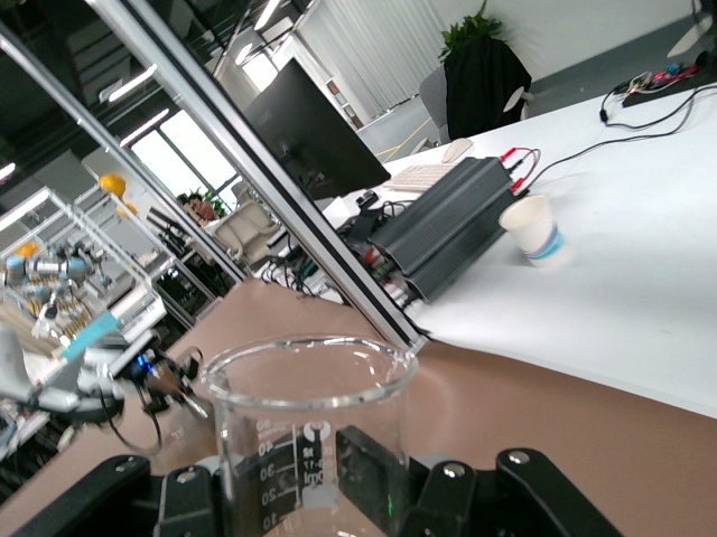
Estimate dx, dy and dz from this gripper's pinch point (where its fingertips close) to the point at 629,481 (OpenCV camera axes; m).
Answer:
(0.217, 0.104, 0.167)

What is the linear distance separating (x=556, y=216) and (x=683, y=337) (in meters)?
0.327

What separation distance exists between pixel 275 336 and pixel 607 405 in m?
0.781

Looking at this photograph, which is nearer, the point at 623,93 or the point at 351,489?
the point at 351,489

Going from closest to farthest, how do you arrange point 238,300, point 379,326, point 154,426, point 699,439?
point 699,439 < point 379,326 < point 154,426 < point 238,300

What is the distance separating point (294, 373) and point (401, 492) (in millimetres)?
47

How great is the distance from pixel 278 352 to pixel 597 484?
0.332 metres

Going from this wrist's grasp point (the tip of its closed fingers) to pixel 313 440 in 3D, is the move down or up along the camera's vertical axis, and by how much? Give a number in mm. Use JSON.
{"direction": "up", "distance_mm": 22}

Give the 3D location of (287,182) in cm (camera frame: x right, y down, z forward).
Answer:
(-9.1, -10.8, 53.7)

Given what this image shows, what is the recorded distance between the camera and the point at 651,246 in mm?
515

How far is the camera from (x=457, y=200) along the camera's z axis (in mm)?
716

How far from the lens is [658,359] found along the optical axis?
0.401m

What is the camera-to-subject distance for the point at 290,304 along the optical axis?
1134 millimetres

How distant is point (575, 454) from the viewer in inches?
14.65

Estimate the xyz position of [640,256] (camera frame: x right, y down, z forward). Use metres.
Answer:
(0.334, -0.016, 0.514)

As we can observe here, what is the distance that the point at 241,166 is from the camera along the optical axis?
1.664ft

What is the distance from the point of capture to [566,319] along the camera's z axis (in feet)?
1.679

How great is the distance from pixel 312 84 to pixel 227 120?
459 mm

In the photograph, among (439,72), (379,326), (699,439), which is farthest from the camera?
(439,72)

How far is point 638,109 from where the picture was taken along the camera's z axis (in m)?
0.788

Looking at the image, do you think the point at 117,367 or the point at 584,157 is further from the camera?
the point at 117,367

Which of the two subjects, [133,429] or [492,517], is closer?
[492,517]

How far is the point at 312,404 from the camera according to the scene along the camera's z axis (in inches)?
3.75

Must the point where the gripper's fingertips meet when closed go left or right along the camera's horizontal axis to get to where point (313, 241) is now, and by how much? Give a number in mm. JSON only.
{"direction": "left", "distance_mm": 52}

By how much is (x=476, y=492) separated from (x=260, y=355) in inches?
2.81

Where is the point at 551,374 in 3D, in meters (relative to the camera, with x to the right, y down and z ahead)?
(0.200, 0.109, 0.452)

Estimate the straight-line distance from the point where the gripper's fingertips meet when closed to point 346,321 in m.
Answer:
0.683
